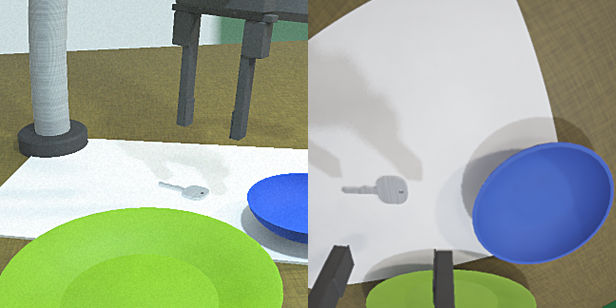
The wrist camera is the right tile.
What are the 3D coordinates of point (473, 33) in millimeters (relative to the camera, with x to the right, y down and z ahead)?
(8, -78, 147)

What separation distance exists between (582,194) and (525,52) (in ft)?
0.407

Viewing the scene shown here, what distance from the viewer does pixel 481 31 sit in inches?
5.77

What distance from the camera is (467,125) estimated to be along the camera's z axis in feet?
0.571

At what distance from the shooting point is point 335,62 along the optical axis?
15.1 cm

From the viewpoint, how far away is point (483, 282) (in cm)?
23.9

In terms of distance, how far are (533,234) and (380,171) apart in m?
0.144

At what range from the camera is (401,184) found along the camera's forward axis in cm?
19.0

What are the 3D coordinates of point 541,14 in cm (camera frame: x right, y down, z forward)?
(5.4, -9.5, 14.3)

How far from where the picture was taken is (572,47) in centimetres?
15.2

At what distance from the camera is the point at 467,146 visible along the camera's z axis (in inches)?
7.11

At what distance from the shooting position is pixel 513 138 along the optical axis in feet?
0.586

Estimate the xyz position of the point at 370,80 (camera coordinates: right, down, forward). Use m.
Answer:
(-0.062, -0.052, 0.158)

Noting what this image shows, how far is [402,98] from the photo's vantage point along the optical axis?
164mm
